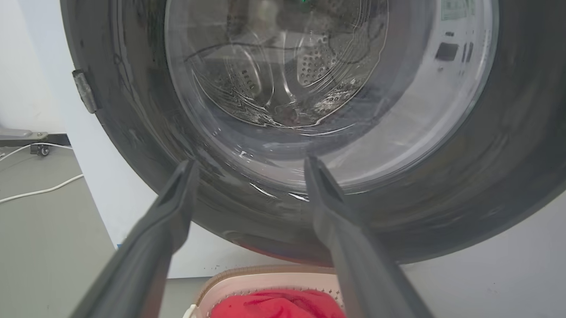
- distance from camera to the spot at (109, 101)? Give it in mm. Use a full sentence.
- Looking through the camera, the spot at (109, 101) is about 284 mm away.
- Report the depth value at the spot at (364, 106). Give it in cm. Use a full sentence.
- Relative to the camera, the spot at (364, 106) sits at a depth of 40.6 cm.
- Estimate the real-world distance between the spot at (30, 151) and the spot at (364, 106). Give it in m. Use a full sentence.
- The distance of the spot at (30, 151) from the spot at (364, 106) is about 1.137 m.
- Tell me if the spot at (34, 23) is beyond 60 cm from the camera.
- no
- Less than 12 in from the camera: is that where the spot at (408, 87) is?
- no
